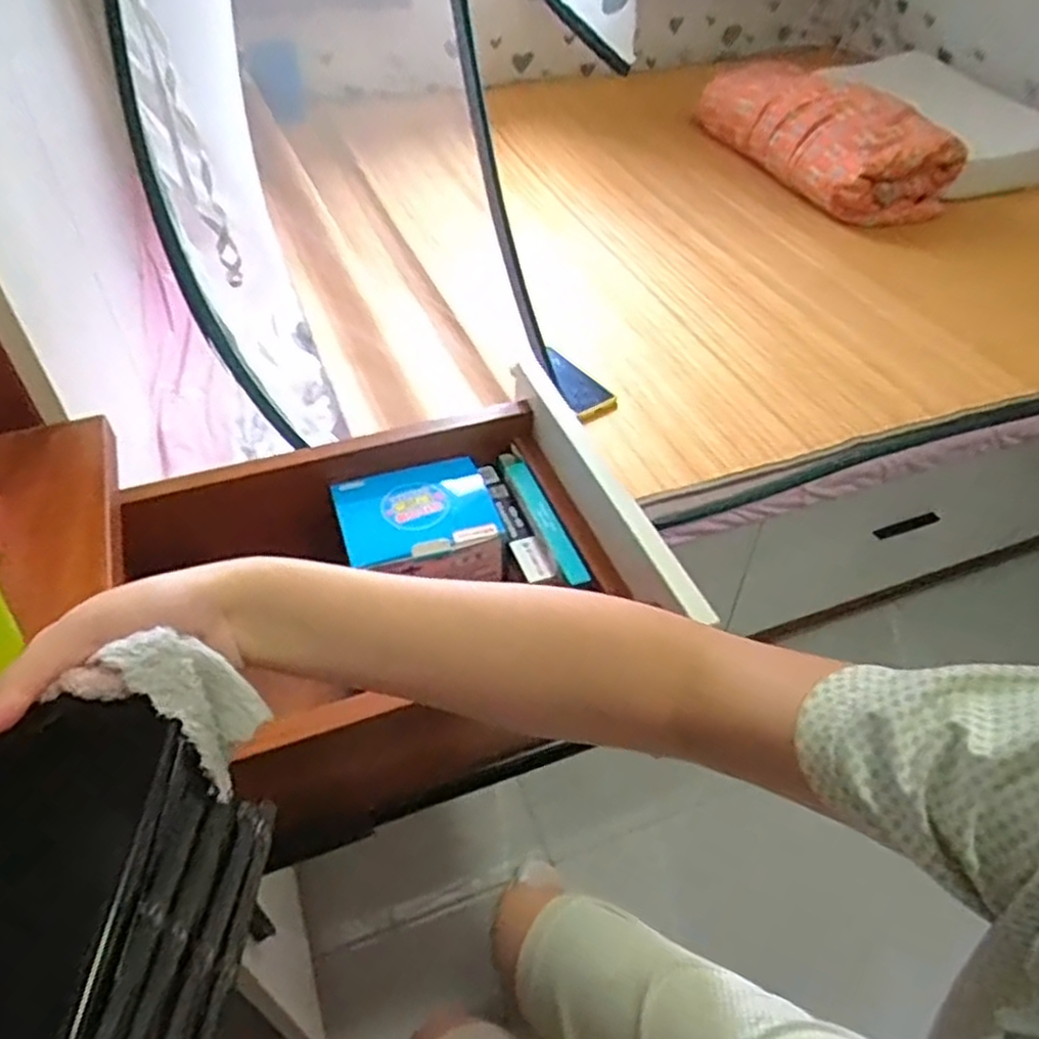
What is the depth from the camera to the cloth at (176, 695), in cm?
31.4
